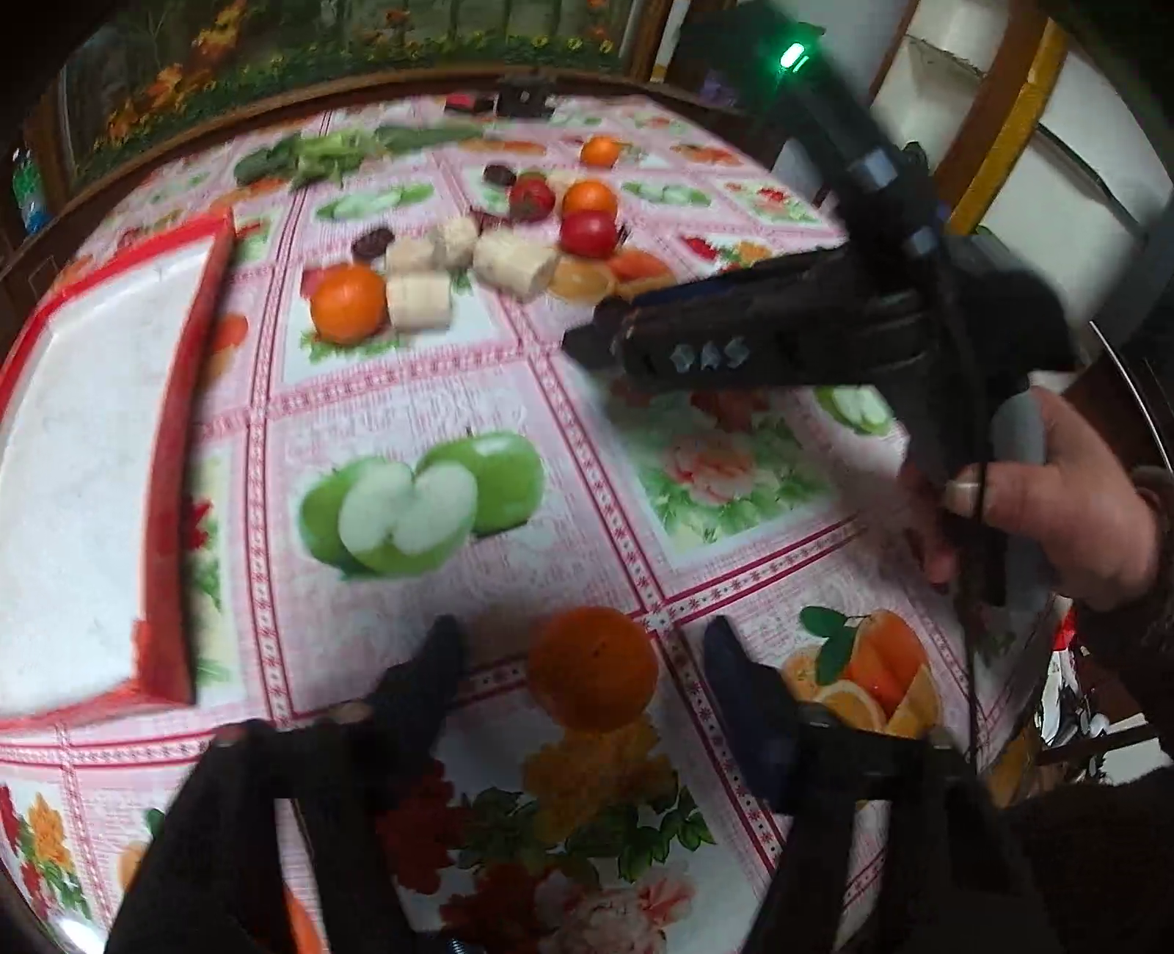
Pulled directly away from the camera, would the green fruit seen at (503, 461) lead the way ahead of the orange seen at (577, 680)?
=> yes
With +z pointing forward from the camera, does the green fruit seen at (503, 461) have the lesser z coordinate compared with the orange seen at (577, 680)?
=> no
